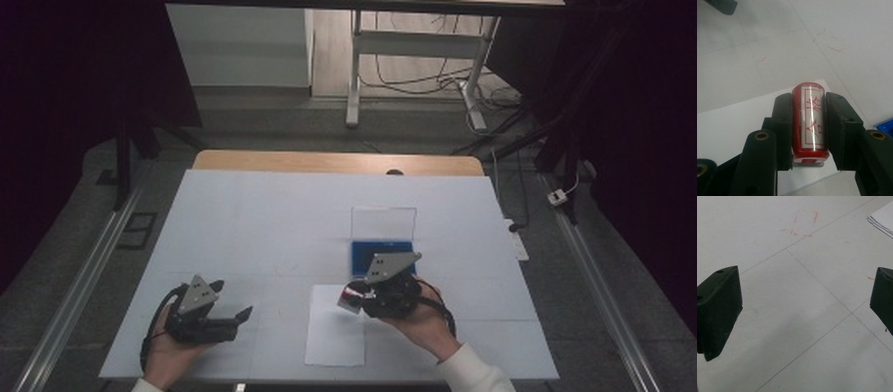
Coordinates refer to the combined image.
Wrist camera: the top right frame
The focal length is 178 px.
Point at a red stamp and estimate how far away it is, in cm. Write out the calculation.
Position in the image: (809, 122)
Edges: (809, 82), (811, 165)
Apparent size = √((811 − 809)² + (165 − 82)²) = 83 px
True size ≈ 4.5 cm
Distance = focal length × true size ÷ apparent size = 178 × 4.5 ÷ 83 = 9.7 cm
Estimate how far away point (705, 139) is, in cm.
18.1
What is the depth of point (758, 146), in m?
0.06
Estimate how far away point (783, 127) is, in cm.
7.6
